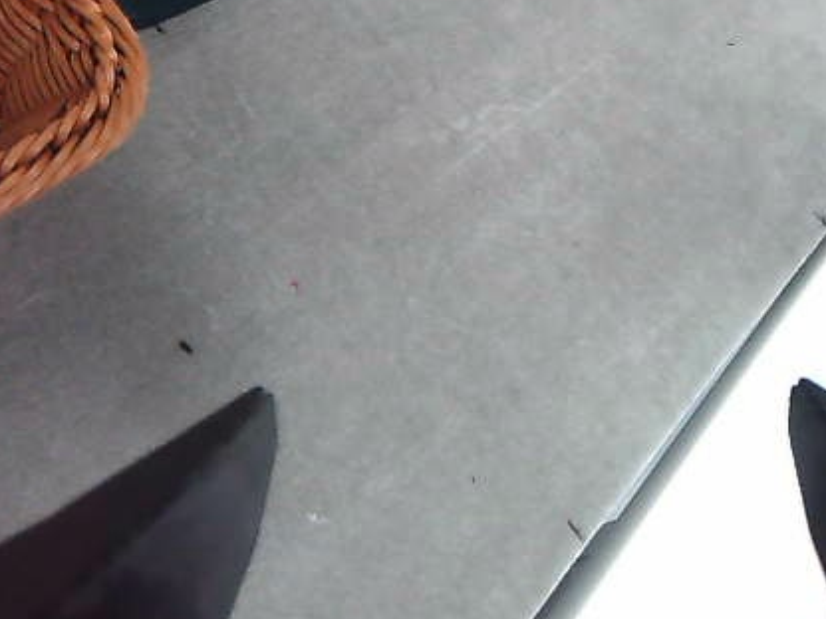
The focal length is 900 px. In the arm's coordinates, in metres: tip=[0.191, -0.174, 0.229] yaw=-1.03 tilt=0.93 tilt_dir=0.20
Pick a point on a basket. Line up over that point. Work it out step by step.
Basket: pixel (14, 60)
Spot straight below the gripper: (274, 571)
Offset right in the picture ≈ -0.107 m
Offset up in the picture ≈ 0.142 m
Picture right, in the arm's axes = (cos(yaw), sin(yaw)) = (cos(-1.03), sin(-1.03)) = (0.515, -0.857)
Picture up, in the arm's axes = (-sin(yaw), cos(yaw)) = (0.857, 0.515)
Move = offset right × picture right + offset up × picture up = -0.107 × (0.515, -0.857) + 0.142 × (0.857, 0.515) = (0.067, 0.165) m
Target = tip + move = (0.191, -0.174) + (0.067, 0.165) = (0.258, -0.009) m
Length of the move = √(0.067² + 0.165²) = 0.178 m
Lined up before moving (within 0.02 m)? 0.178 ≥ 0.02, so no
